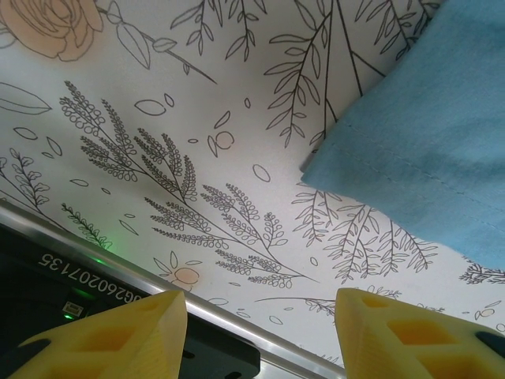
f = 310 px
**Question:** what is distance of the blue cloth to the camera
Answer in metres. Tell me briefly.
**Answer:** 0.095 meters, roughly.

